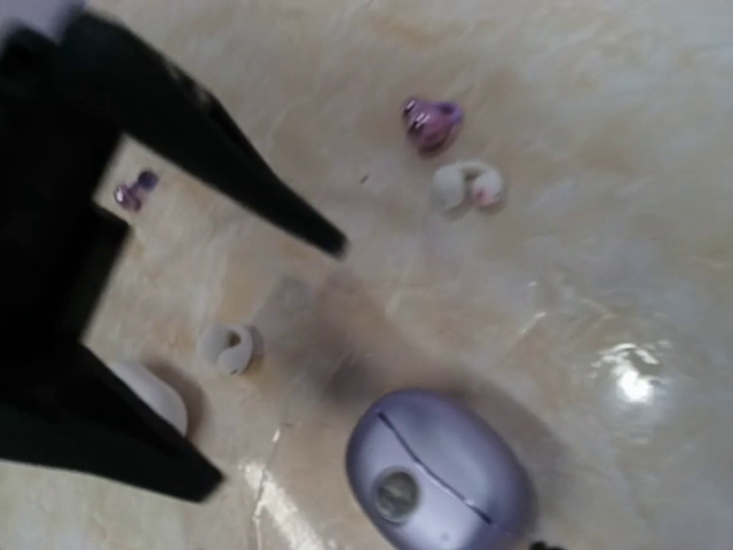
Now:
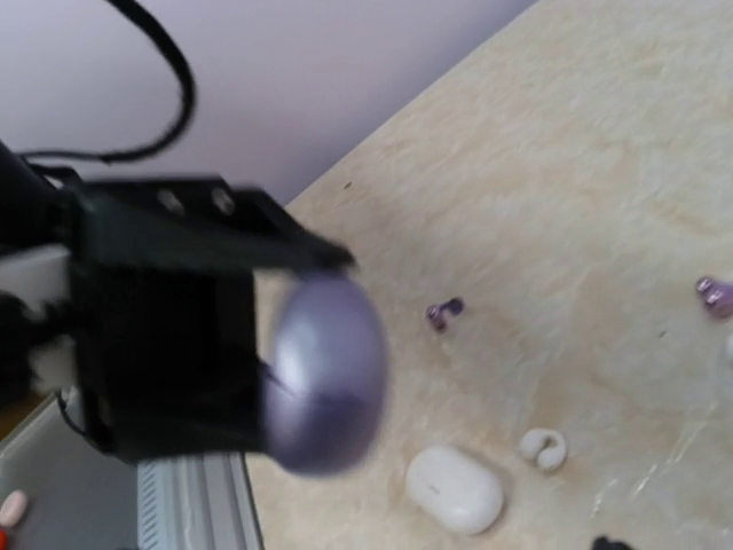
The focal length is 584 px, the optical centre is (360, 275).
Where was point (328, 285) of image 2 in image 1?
moved
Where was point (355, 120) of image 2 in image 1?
out of view
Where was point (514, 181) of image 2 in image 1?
[222, 17]
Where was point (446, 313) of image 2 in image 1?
[139, 190]
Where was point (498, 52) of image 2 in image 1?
out of view
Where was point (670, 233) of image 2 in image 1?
[380, 48]
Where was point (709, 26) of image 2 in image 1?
out of view
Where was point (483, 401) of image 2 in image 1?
[172, 294]
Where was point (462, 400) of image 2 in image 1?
[152, 295]
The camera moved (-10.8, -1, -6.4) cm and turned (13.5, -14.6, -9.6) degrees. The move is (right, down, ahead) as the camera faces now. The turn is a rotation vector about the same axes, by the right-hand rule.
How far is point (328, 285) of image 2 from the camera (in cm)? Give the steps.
In image 1: it moved, so can't triangulate
Depth ≈ 13.9 cm
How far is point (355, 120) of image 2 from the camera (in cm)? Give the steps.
In image 1: out of view, so can't triangulate
Depth ≈ 83.3 cm
